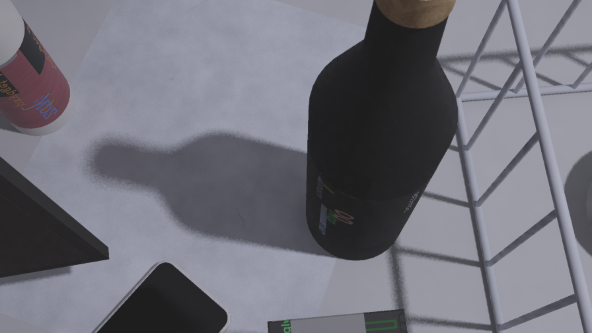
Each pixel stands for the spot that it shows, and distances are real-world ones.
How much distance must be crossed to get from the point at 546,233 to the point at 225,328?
9.96 inches

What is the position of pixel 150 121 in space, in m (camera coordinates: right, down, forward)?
(-0.119, -0.037, 0.533)

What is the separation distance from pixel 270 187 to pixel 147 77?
0.143m

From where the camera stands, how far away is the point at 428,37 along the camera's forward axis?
24.2 centimetres

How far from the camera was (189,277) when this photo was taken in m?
0.480

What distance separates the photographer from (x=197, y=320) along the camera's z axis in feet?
1.537

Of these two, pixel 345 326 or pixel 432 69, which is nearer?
pixel 432 69

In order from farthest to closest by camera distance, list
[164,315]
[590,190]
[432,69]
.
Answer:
[590,190] > [164,315] > [432,69]

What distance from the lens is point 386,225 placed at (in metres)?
0.403

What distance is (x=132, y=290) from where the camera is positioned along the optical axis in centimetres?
47.8

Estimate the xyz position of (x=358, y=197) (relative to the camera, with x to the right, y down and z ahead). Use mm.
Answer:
(34, 17, 350)

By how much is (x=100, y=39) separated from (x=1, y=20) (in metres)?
0.150

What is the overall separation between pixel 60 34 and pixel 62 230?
27.5cm

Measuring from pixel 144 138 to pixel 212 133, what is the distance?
55 millimetres

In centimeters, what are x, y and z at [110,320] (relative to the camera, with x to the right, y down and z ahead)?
(-13.4, 11.1, 46.9)

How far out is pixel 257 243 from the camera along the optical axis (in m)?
0.496

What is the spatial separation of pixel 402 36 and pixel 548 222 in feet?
0.597

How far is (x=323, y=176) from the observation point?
35.6 cm

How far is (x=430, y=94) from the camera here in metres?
0.287

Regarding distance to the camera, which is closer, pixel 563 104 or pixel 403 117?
pixel 403 117

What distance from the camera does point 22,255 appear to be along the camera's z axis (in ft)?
1.225

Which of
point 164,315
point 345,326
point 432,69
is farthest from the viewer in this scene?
point 164,315
